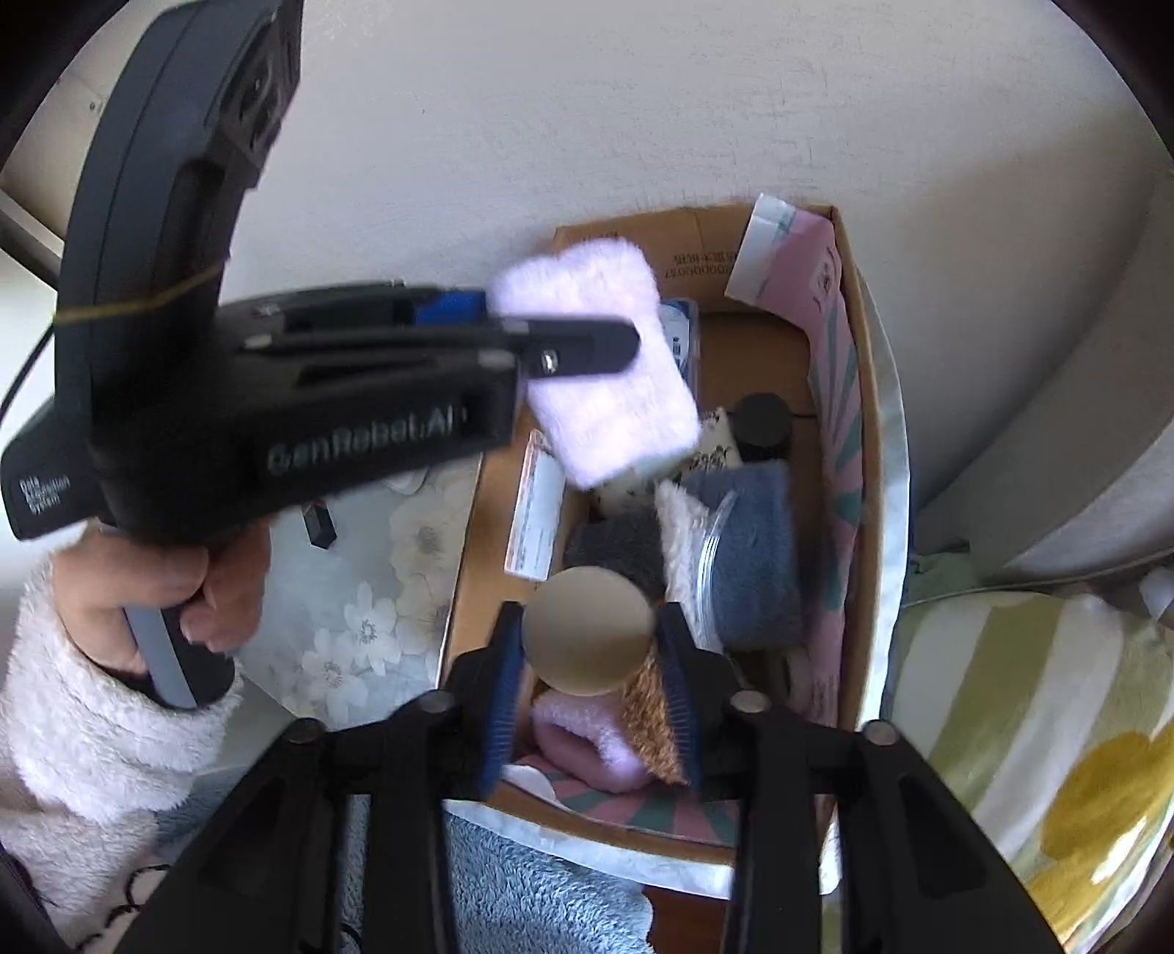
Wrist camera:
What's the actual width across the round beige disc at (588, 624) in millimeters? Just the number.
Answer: 34
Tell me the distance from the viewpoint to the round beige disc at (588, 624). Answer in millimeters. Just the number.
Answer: 117
